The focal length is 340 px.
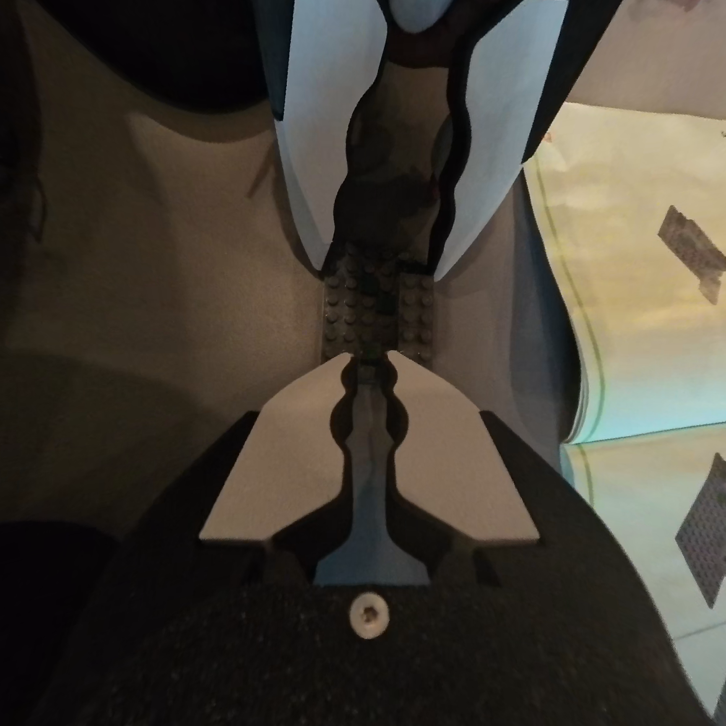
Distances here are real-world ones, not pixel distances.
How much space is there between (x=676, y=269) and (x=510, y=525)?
19.4 centimetres

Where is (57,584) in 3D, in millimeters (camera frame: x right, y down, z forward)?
(-100, 73, 109)

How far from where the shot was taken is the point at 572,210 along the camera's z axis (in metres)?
0.181

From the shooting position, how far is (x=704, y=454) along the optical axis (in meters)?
0.175

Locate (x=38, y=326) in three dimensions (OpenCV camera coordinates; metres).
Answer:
(-0.126, -0.013, 0.135)

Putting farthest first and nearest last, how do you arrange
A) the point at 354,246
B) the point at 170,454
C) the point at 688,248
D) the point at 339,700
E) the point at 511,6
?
the point at 688,248, the point at 354,246, the point at 170,454, the point at 511,6, the point at 339,700

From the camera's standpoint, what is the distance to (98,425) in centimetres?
13.3

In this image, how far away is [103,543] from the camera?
123 millimetres

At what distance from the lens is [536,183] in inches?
7.18

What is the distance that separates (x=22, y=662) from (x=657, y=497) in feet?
0.868

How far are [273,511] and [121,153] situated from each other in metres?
0.168

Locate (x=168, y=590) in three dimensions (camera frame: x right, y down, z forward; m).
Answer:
(-0.032, 0.038, 0.055)

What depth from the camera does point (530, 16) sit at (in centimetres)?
10.1

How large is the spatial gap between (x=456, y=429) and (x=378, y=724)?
6.1cm

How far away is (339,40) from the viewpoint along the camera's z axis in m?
0.102

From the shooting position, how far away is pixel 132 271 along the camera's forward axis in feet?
0.475

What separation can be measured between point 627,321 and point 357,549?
164 mm

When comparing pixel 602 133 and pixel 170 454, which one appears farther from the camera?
pixel 602 133

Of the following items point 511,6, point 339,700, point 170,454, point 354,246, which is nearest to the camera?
point 339,700

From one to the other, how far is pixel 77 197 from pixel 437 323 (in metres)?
0.163

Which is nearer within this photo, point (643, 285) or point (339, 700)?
point (339, 700)

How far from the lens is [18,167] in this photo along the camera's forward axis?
0.469ft

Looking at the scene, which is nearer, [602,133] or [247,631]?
[247,631]
